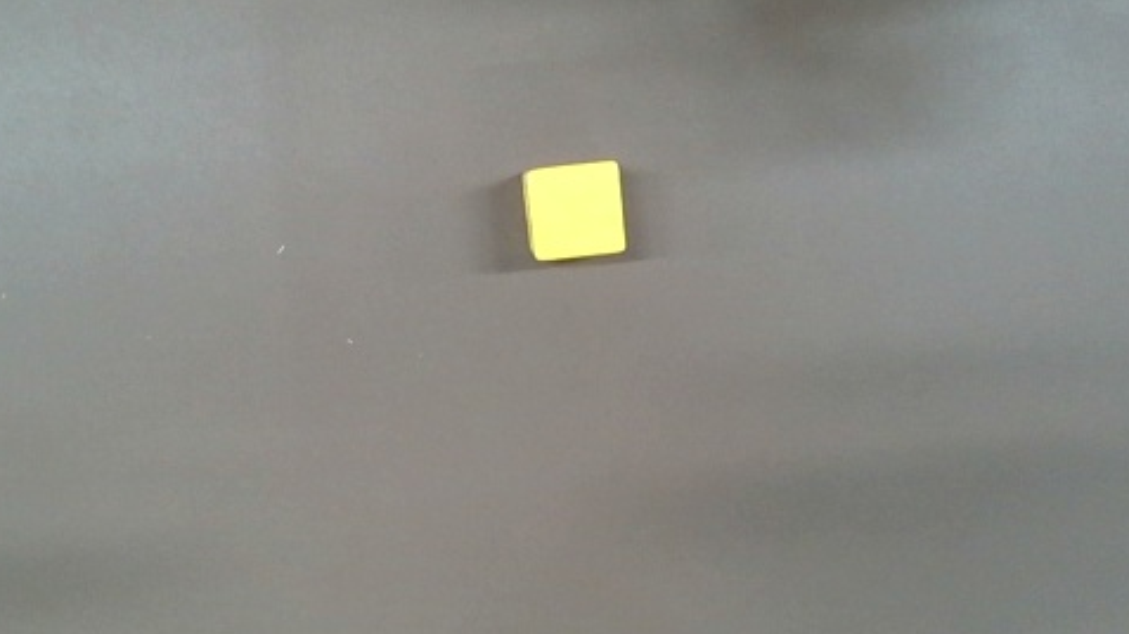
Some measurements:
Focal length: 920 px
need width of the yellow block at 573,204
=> Around 51 mm across.
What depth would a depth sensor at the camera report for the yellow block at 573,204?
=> It's roughly 491 mm from the lens.
